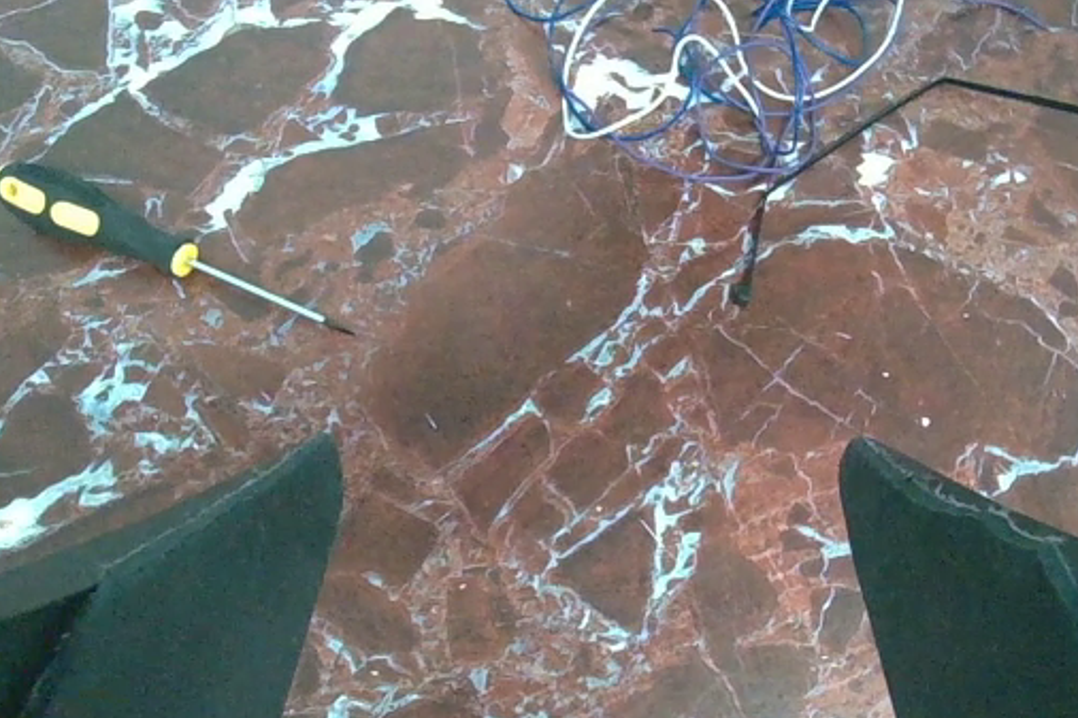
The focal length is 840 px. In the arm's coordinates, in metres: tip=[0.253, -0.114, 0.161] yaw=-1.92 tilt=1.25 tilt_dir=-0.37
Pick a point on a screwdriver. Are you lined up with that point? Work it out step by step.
Screwdriver: at (67, 207)
Going straight down, the gripper lands at: (547, 563)
Gap right in the image ~ -0.193 m
Gap up in the image ~ 0.133 m
Image right, in the arm's axes = (cos(yaw), sin(yaw)) = (cos(-1.92), sin(-1.92)) = (-0.342, -0.940)
Image up, in the arm's axes = (-sin(yaw), cos(yaw)) = (0.940, -0.342)
Move = gap right * image right + gap up * image up = -0.193 * (-0.342, -0.940) + 0.133 * (0.940, -0.342) = (0.191, 0.136) m
Goal = tip + move = (0.253, -0.114) + (0.191, 0.136) = (0.444, 0.022) m
Distance to move = sqrt(0.191**2 + 0.136**2) = 0.234 m
Lined up (within 0.02 m)? 0.234 >= 0.02, so no
